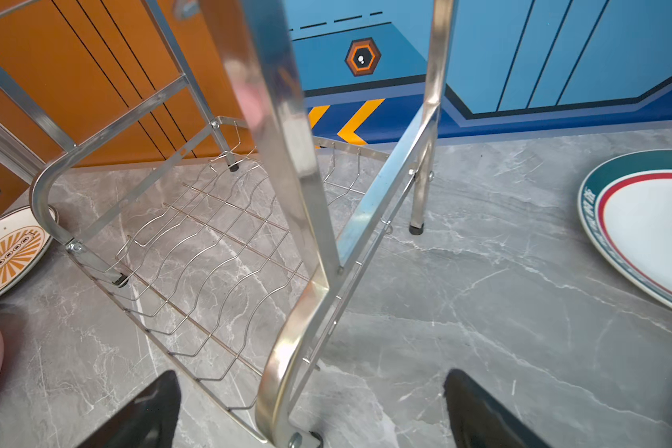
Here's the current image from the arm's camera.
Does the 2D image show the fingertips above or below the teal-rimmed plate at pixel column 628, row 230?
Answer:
Below
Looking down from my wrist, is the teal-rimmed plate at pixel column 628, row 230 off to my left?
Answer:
No
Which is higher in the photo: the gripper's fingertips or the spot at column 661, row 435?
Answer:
The gripper's fingertips
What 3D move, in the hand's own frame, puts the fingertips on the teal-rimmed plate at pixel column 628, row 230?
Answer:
Right by 315 mm / down by 31 mm / forward by 170 mm
